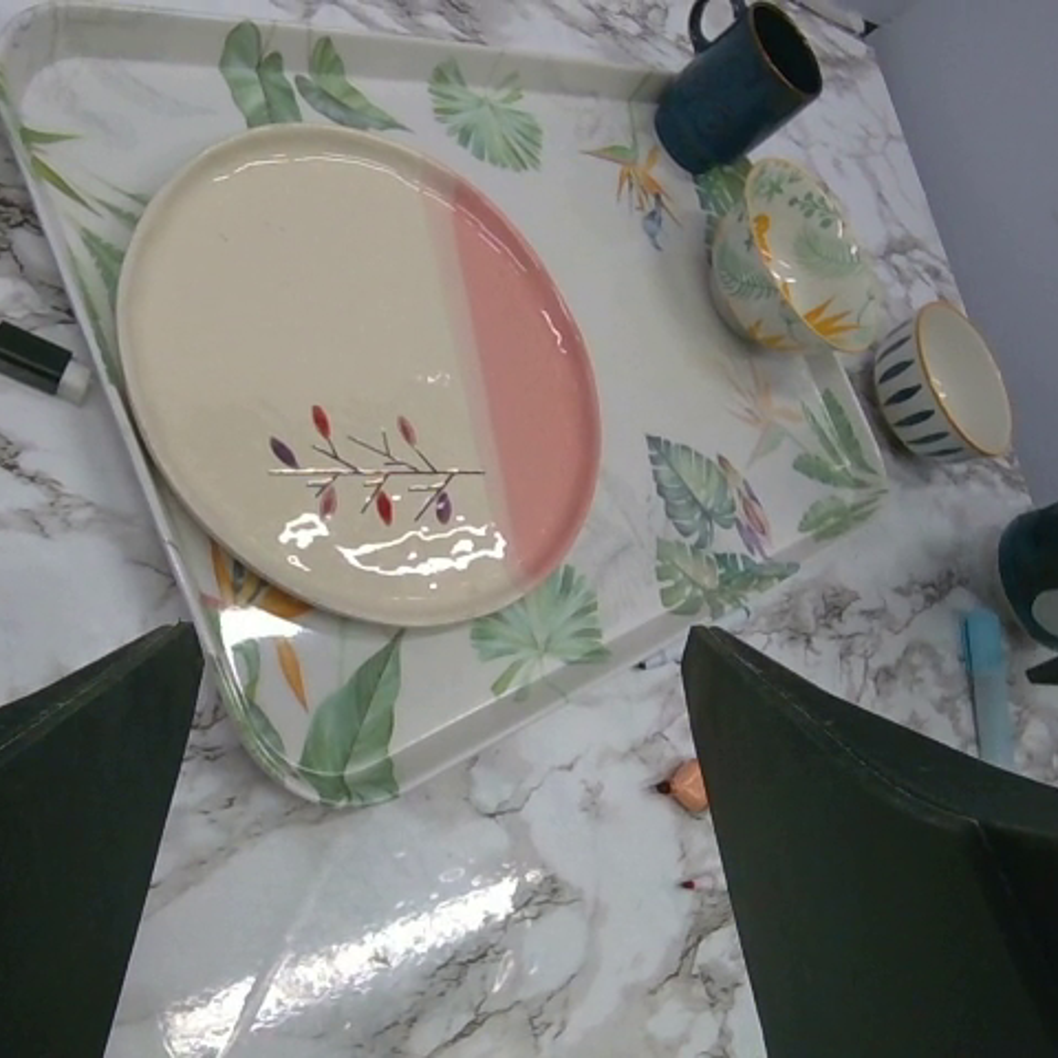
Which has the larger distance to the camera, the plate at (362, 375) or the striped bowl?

the striped bowl

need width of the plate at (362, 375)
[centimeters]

Best guess: 20.4 centimetres.

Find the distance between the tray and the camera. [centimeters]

Around 47.9 centimetres.

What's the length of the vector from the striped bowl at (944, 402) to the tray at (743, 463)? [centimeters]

Somewhere around 16.4 centimetres.

